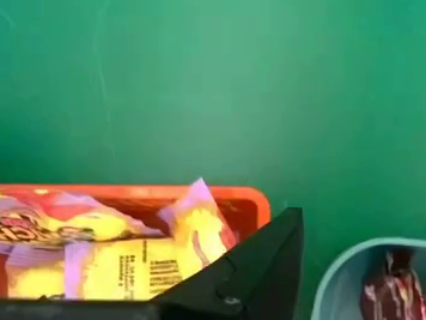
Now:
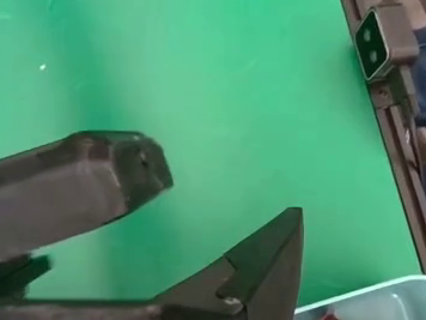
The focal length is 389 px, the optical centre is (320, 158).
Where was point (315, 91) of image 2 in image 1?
out of view
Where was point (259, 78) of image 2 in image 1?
out of view
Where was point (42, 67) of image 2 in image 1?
out of view
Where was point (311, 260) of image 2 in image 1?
out of view
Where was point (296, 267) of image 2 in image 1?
on the gripper
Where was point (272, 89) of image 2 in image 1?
out of view
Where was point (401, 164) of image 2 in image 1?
out of view
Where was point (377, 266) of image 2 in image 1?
out of view
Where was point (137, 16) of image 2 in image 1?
out of view
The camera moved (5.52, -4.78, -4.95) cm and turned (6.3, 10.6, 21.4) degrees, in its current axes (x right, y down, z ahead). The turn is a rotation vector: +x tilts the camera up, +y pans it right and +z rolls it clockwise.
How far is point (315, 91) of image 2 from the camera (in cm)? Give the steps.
Match in image 1: out of view, so can't triangulate
Estimated depth ≈ 31.1 cm
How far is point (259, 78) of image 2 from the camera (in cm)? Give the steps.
Match in image 1: out of view, so can't triangulate
Estimated depth ≈ 30.5 cm
